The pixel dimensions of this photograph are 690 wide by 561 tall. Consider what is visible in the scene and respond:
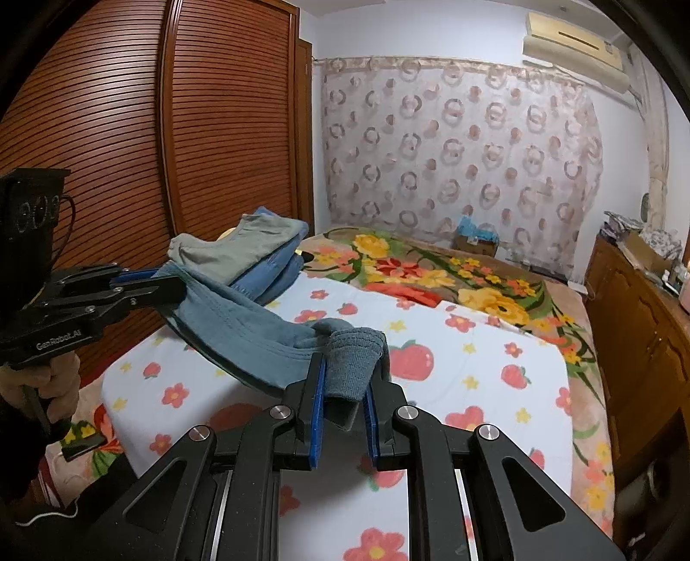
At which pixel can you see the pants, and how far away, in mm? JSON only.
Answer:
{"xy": [242, 328], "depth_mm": 175}

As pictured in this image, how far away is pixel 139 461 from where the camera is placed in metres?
0.219

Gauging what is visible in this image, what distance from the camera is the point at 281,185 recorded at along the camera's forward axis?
121.4 centimetres

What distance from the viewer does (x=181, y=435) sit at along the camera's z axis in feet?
0.909

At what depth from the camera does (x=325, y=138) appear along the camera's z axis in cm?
202.7

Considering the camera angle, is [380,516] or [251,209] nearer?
[380,516]

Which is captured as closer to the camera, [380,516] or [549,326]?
[380,516]

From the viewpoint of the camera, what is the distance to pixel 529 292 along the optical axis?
1.040 m

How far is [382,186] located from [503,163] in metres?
0.983

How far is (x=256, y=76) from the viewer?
79.9 centimetres

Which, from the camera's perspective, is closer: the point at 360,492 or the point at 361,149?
the point at 360,492

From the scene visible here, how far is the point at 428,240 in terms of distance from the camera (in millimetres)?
2045

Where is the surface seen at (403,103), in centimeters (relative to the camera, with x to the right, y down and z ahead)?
(45.1, -144.3, 158.9)

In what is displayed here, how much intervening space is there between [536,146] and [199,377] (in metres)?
2.152

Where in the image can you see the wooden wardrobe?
(130, 129)

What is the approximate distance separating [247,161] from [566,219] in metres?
2.045

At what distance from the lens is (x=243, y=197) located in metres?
1.018

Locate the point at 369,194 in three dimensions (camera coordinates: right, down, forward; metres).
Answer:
(0.219, -0.851, 2.102)

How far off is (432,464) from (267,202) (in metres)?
1.259
